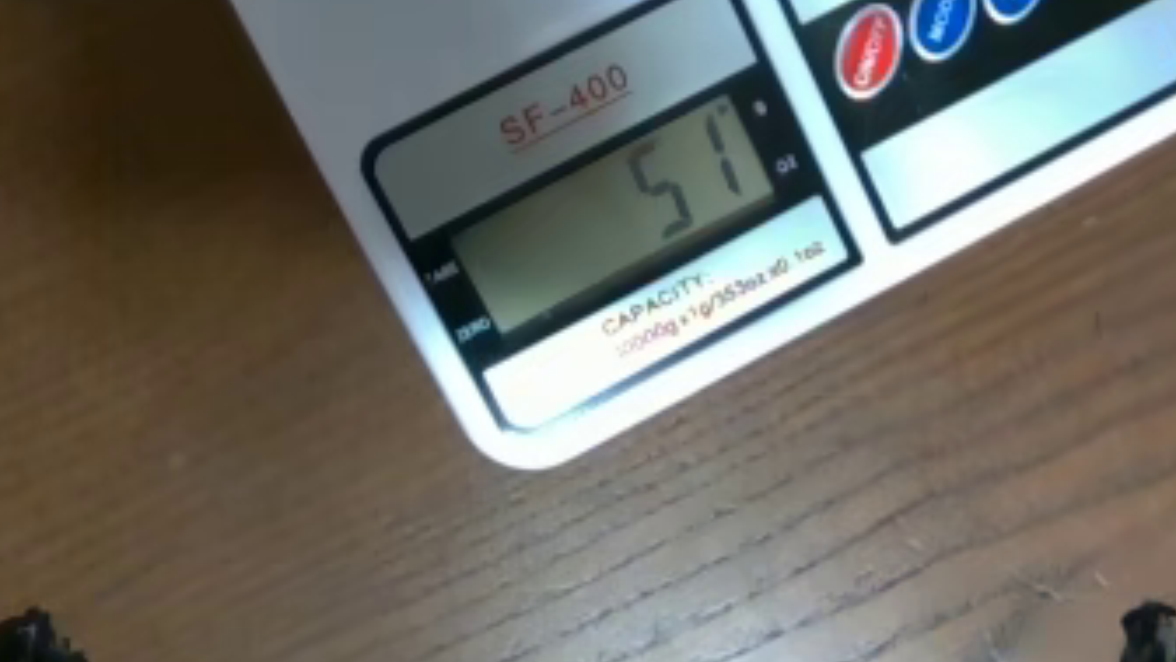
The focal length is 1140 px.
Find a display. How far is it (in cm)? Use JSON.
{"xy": [680, 180], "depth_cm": 18.9}
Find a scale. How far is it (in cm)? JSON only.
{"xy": [687, 75], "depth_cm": 18.6}
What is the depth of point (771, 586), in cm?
21.1
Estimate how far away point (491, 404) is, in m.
0.189
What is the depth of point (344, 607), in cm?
20.2
